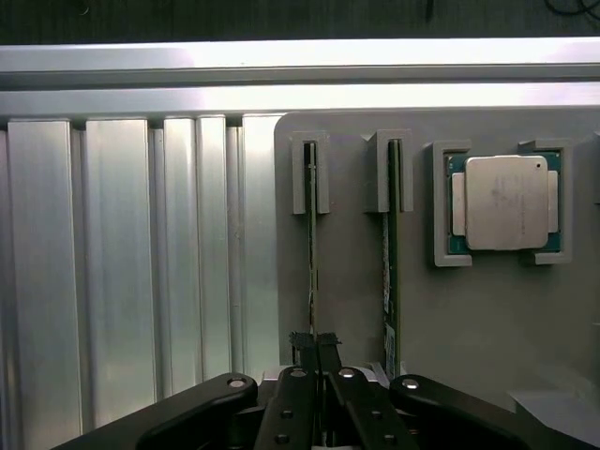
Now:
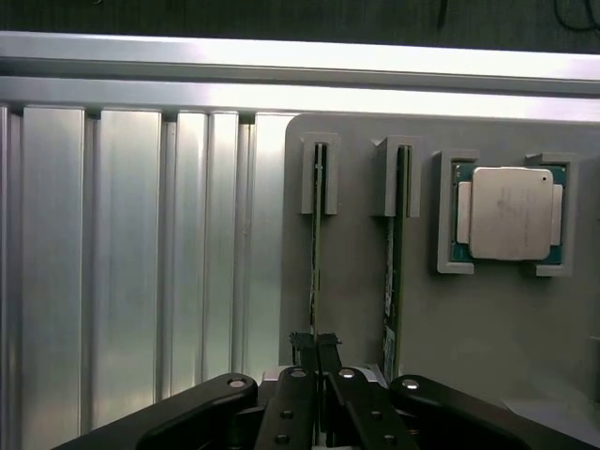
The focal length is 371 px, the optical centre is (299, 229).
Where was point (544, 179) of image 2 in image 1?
[538, 166]
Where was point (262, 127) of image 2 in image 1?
[250, 128]
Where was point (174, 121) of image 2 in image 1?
[161, 128]
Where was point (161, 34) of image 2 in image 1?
[150, 40]
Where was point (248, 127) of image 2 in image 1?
[236, 129]
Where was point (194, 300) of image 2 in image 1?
[191, 307]
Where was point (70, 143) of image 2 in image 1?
[57, 155]
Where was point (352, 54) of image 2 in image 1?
[338, 50]
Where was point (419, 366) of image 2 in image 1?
[422, 362]
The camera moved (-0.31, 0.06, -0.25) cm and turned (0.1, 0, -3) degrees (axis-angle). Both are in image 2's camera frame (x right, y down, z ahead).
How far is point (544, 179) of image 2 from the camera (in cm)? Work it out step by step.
In image 1: (538, 166)
Lens distortion: small
Corrected for the turn = (538, 166) rotated by (-0.1, 0, 3) degrees = (541, 179)
Parallax in x = 541 - 544 = -3 px, too small to triangulate
Depth ~ 16.9 cm
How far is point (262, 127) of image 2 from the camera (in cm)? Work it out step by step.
In image 1: (250, 128)
Lens distortion: small
Corrected for the turn = (250, 128) rotated by (-0.1, 0, 3) degrees = (255, 126)
Parallax in x = 255 - 262 = -7 px, too small to triangulate
Depth ~ 18.8 cm
